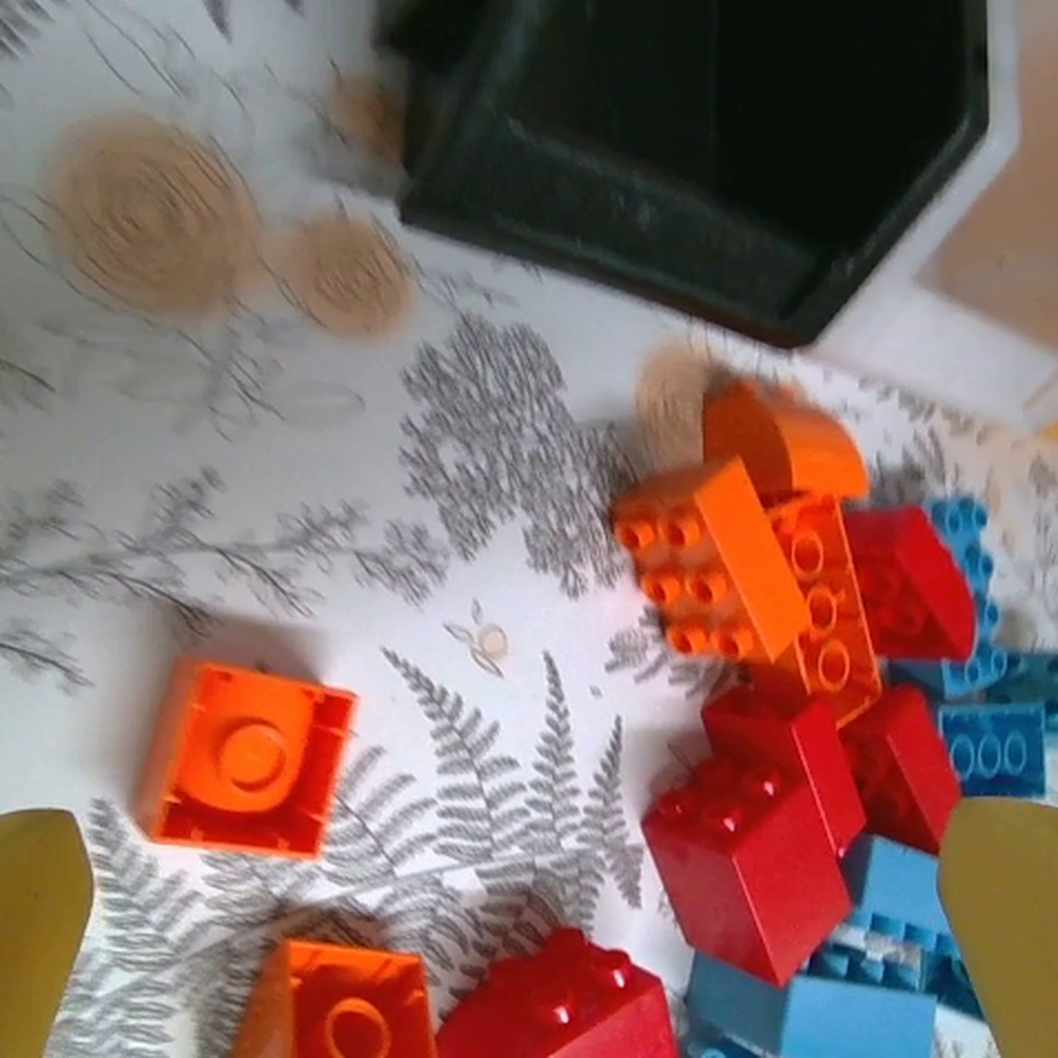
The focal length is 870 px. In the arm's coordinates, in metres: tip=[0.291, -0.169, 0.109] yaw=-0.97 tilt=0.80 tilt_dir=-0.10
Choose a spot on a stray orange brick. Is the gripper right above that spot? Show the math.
Stray orange brick: at (247, 753)
Going straight down, the gripper lands at: (273, 759)
Error right in the image ≈ -0.005 m
Error up in the image ≈ 0.001 m
Image right, in the arm's axes = (cos(yaw), sin(yaw)) = (cos(-0.97), sin(-0.97)) = (0.565, -0.825)
Image up, in the arm's axes = (-sin(yaw), cos(yaw)) = (0.825, 0.565)
Move = error right * image right + error up * image up = -0.005 * (0.565, -0.825) + 0.001 * (0.825, 0.565) = (-0.002, 0.005) m
Target = tip + move = (0.291, -0.169) + (-0.002, 0.005) = (0.289, -0.164) m
Distance to move = sqrt((-0.002)^2 + 0.005^2) = 0.005 m
Lined up (within 0.02 m)? 0.005 < 0.02, so yes
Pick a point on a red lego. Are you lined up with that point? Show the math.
Red lego: at (575, 1001)
Going straight down, the gripper lands at: (273, 759)
Error right in the image ≈ 0.063 m
Error up in the image ≈ -0.054 m
Image right, in the arm's axes = (cos(yaw), sin(yaw)) = (cos(-0.97), sin(-0.97)) = (0.565, -0.825)
Image up, in the arm's axes = (-sin(yaw), cos(yaw)) = (0.825, 0.565)
Move = error right * image right + error up * image up = 0.063 * (0.565, -0.825) + (-0.054) * (0.825, 0.565) = (-0.009, -0.082) m
Target = tip + move = (0.291, -0.169) + (-0.009, -0.082) = (0.282, -0.251) m
Distance to move = sqrt((-0.009)^2 + (-0.082)^2) = 0.082 m
Lined up (within 0.02 m)? 0.082 >= 0.02, so no
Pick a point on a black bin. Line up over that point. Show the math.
Black bin: at (708, 154)
Going straight down, the gripper lands at: (273, 759)
Error right in the image ≈ 0.129 m
Error up in the image ≈ 0.163 m
Image right, in the arm's axes = (cos(yaw), sin(yaw)) = (cos(-0.97), sin(-0.97)) = (0.565, -0.825)
Image up, in the arm's axes = (-sin(yaw), cos(yaw)) = (0.825, 0.565)
Move = error right * image right + error up * image up = 0.129 * (0.565, -0.825) + 0.163 * (0.825, 0.565) = (0.207, -0.014) m
Target = tip + move = (0.291, -0.169) + (0.207, -0.014) = (0.498, -0.183) m
Distance to move = sqrt(0.207^2 + (-0.014)^2) = 0.207 m
Lined up to begin with (within 0.02 m)? 0.207 >= 0.02, so no
